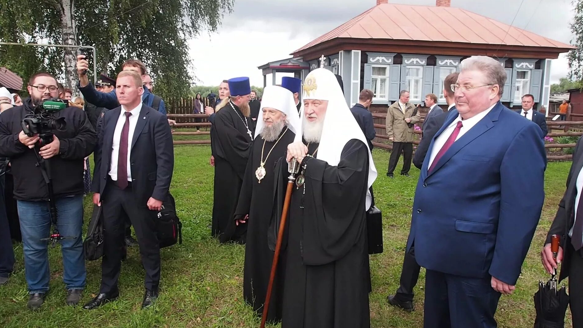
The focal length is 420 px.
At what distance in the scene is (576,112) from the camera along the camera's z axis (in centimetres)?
3087

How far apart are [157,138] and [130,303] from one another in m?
1.56

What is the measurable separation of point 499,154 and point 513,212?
33 cm

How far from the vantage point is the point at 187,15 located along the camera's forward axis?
17.6 m

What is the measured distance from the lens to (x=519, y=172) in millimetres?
2253

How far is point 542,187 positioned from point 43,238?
13.0 feet

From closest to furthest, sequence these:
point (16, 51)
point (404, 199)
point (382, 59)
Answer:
point (404, 199)
point (16, 51)
point (382, 59)

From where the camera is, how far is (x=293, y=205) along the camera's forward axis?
296cm

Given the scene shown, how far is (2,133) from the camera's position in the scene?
12.3 feet

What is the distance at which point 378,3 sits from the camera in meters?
20.5

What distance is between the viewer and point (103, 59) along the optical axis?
15.4m

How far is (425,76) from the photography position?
17834 mm

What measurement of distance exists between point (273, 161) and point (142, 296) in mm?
1843

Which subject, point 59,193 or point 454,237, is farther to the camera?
point 59,193

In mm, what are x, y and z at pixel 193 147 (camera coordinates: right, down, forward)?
(-3574, -621, 15466)

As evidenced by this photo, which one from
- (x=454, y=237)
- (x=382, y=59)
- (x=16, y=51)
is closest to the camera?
(x=454, y=237)

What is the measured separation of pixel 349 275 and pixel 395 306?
1.37 metres

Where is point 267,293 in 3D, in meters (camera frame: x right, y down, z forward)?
(-0.17, 0.95, 3.09)

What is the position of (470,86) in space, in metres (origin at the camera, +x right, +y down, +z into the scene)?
(1.04, -0.45, 2.45)

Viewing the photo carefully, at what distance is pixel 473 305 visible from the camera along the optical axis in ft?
8.19

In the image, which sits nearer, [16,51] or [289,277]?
[289,277]

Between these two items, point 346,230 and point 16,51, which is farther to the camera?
point 16,51

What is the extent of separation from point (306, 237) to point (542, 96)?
2011 centimetres
